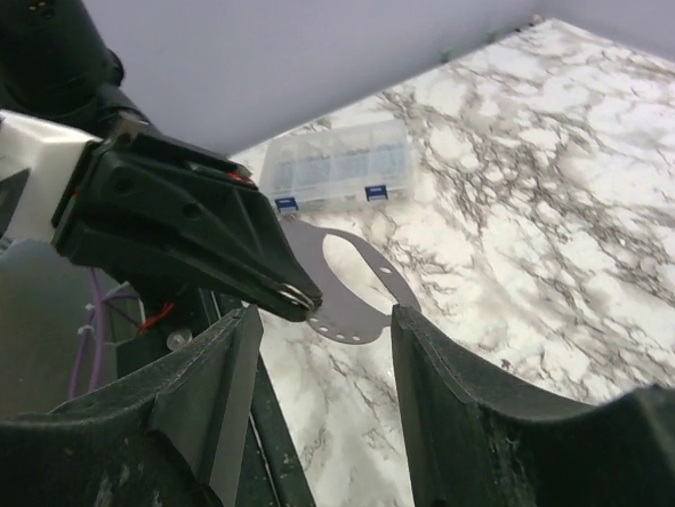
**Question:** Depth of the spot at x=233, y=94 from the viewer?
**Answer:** 74.3 centimeters.

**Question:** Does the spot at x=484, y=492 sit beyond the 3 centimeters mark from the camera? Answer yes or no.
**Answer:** Yes.

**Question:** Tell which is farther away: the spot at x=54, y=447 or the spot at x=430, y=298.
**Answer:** The spot at x=430, y=298.

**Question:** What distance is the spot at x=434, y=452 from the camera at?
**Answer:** 8.3 centimeters.

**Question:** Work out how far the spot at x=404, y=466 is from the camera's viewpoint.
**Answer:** 37.6 centimeters.

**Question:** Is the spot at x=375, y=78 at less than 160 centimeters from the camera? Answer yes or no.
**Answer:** Yes.

